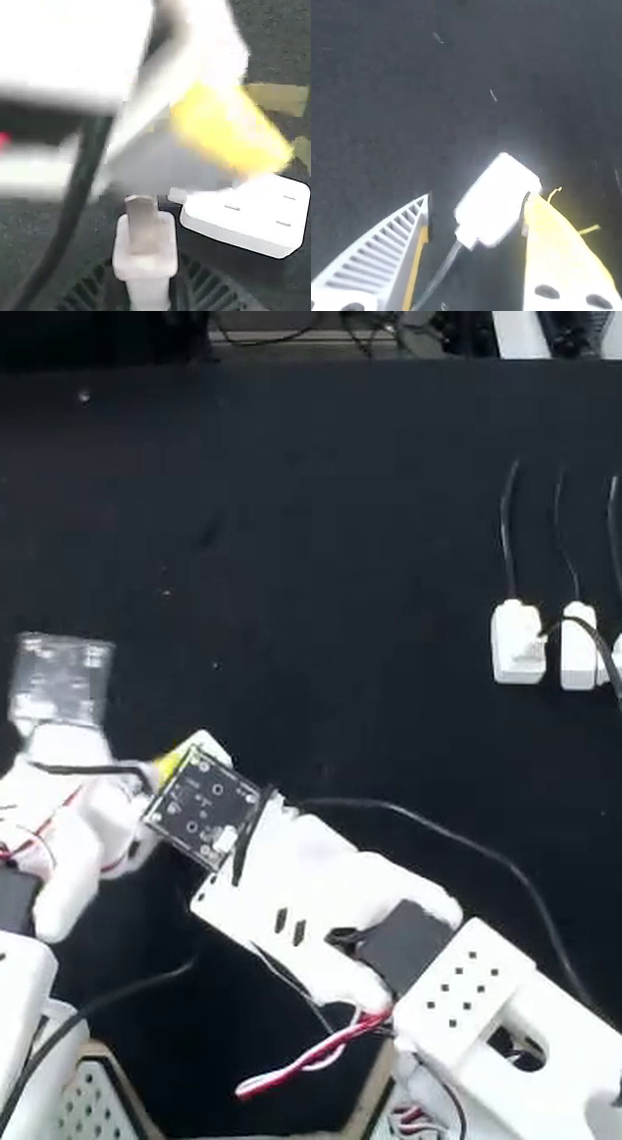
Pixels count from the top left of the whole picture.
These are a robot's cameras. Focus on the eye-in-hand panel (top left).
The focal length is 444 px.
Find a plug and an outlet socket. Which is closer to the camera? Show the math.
Plug: at (144, 260), depth ≈ 11.6 cm
Outlet socket: at (250, 216), depth ≈ 17.3 cm
Depths: 11.6 < 17.3
Closer: plug
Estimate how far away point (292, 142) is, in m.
0.210
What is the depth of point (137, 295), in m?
0.121
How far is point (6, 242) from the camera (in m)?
0.175
